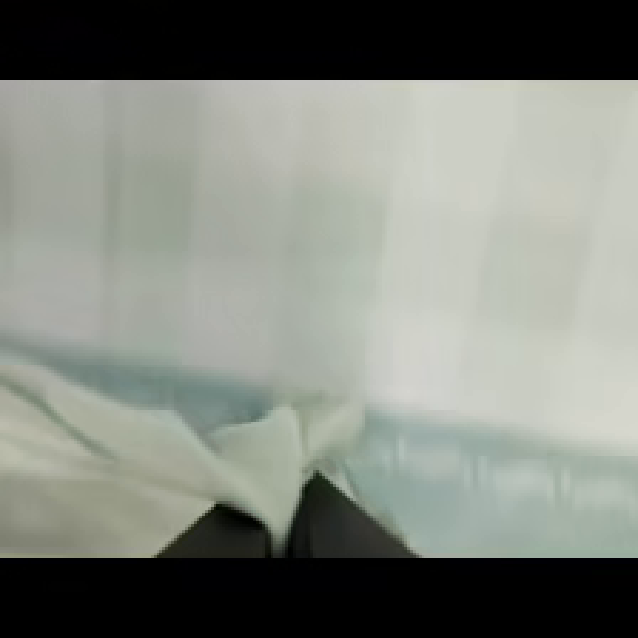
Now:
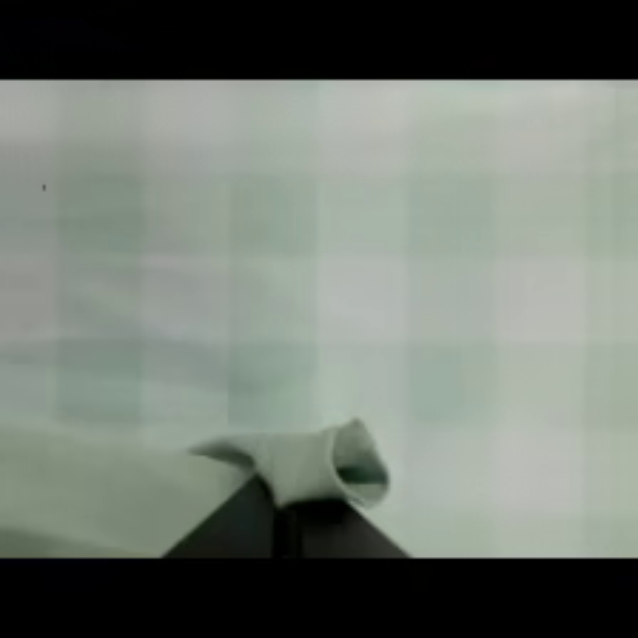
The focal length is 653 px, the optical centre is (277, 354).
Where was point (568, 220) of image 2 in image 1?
out of view
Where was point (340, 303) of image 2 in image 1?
out of view
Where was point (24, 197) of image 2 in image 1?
out of view
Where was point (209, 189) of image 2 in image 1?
out of view
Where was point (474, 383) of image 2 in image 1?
out of view
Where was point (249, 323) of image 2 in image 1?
out of view
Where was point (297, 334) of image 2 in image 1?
out of view
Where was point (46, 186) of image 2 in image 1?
out of view
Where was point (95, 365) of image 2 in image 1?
out of view
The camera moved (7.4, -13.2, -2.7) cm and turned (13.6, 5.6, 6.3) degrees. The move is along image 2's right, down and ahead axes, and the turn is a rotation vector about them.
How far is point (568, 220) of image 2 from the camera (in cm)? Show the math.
Same point in image 1: out of view, so can't triangulate
Depth ≈ 29.0 cm
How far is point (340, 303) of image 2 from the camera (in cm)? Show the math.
Same point in image 1: out of view, so can't triangulate
Depth ≈ 29.7 cm
